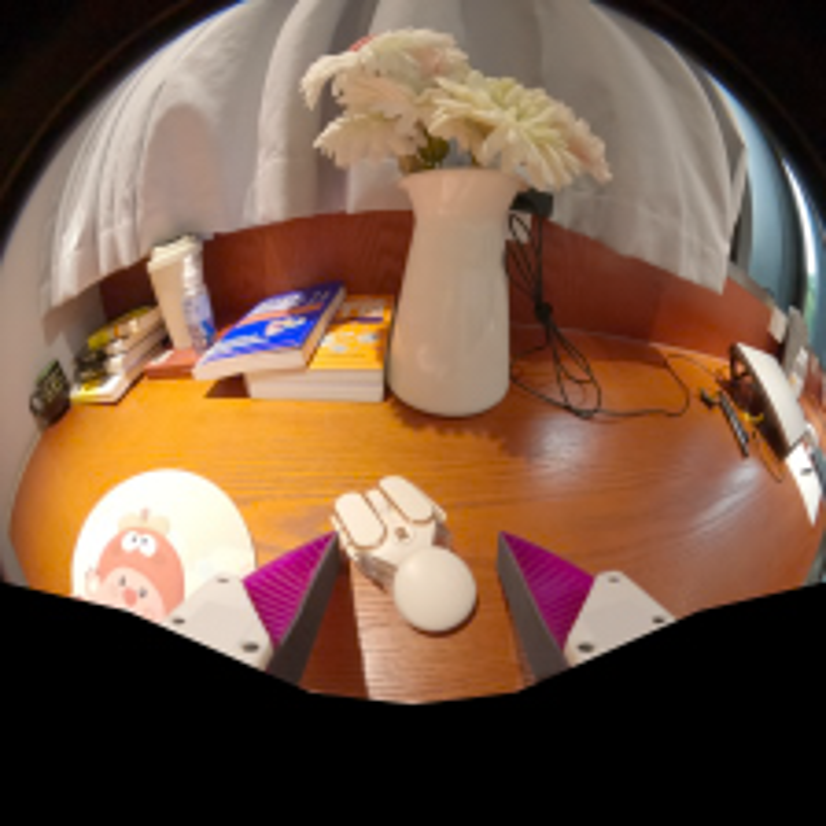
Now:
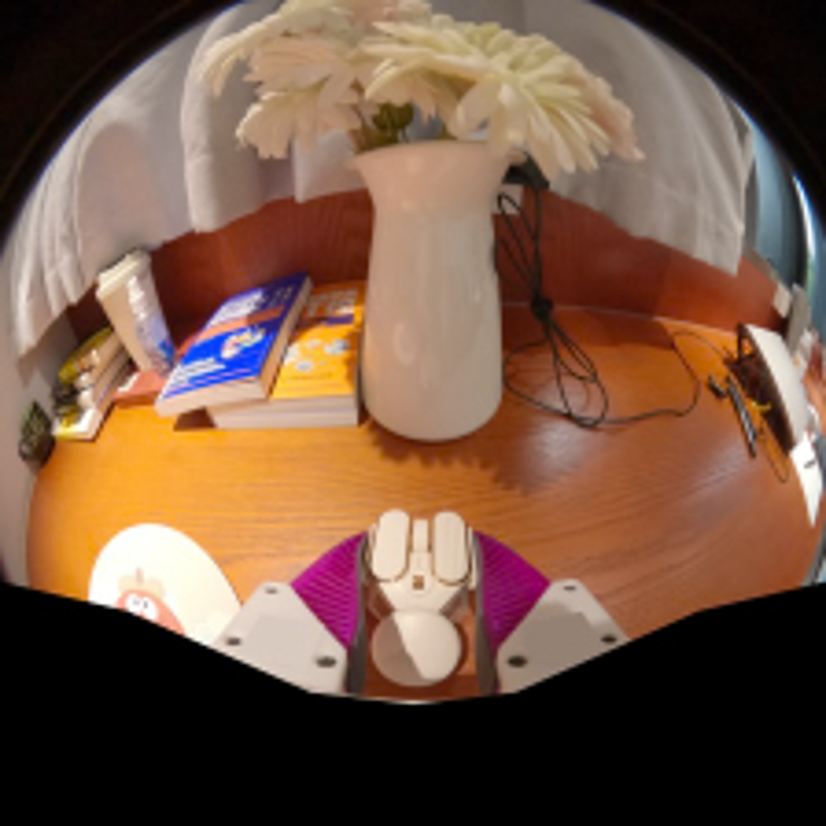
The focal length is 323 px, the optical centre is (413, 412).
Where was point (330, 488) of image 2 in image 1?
[353, 446]
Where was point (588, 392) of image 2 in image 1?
[585, 392]
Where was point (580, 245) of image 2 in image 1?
[581, 273]
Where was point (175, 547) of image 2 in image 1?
[192, 488]
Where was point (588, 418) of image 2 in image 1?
[584, 410]
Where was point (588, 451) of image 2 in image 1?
[584, 435]
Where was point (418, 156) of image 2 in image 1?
[452, 176]
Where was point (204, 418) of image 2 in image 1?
[239, 386]
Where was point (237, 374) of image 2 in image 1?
[281, 344]
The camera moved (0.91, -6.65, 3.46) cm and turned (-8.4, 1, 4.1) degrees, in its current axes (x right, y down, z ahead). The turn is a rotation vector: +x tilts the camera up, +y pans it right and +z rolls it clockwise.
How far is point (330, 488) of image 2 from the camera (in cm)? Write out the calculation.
Match in image 1: (353, 446)
Lens distortion: small
Corrected for the turn = (353, 446) rotated by (8.4, -1, -4.1) degrees = (348, 403)
Parallax in y = 403 - 488 = -85 px
Pixels from centre = 403 - 412 = -9 px
Depth = (focal length * move down - pixels from centre * move ahead) / parallax = (323 * (-6.65) - (-9) * 3.46) / (-85) = (-2147.95 - (-31.14)) / (-85) = -2116.81 / (-85) = 24.9 cm
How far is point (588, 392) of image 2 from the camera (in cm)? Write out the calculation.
Match in image 1: (585, 392)
Lens distortion: too large to triangulate
Depth: about 30.5 cm
